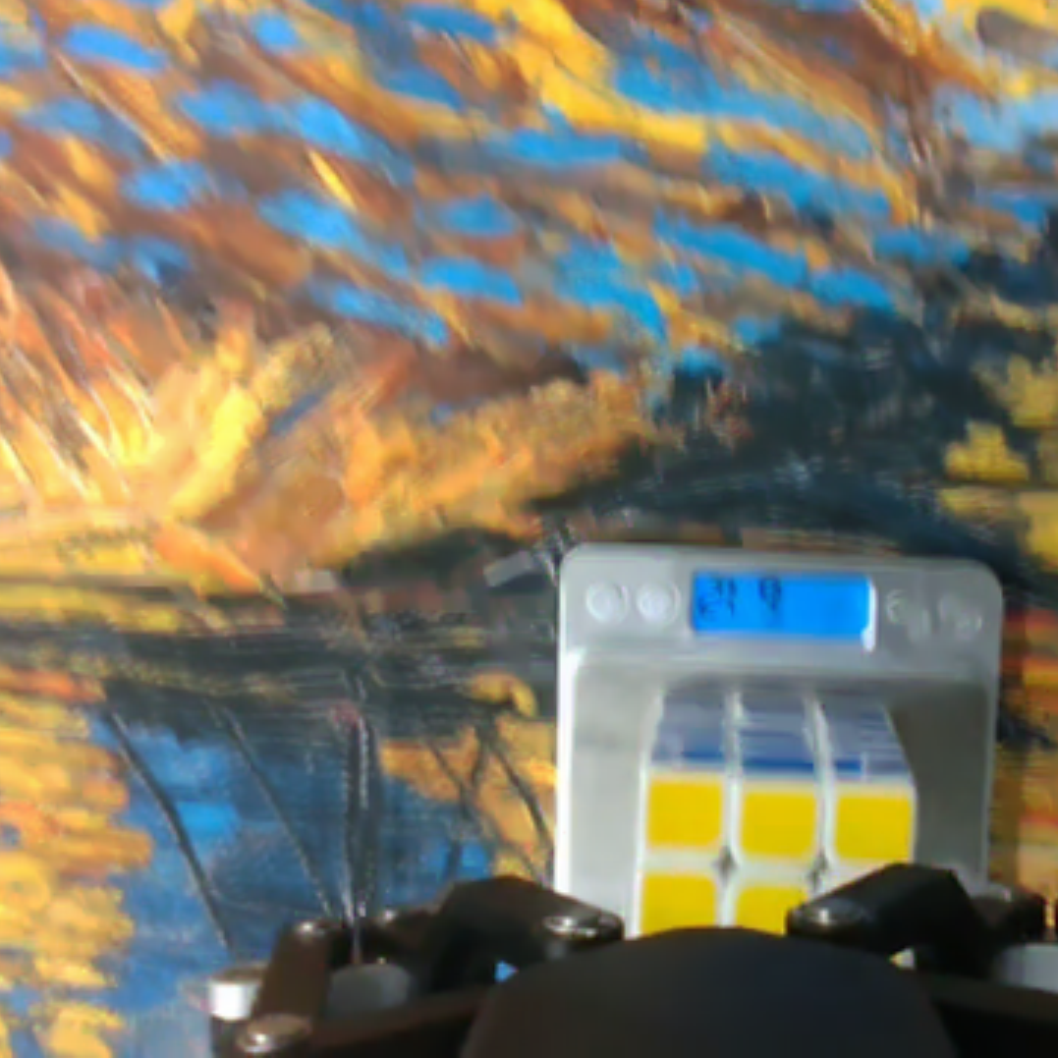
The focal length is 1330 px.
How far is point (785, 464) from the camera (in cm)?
32.2
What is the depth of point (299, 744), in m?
0.33
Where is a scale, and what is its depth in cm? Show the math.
Pixel: (782, 676)
Opposite edges: (558, 737), (991, 746)
Size in the image = sqrt((991 - 558)**2 + (746 - 737)**2) = 433 px
True size ~ 10.4 cm
Distance = focal length * true size / size in the image = 1330 * 10.4 / 433 = 31.9 cm
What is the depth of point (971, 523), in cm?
32.3
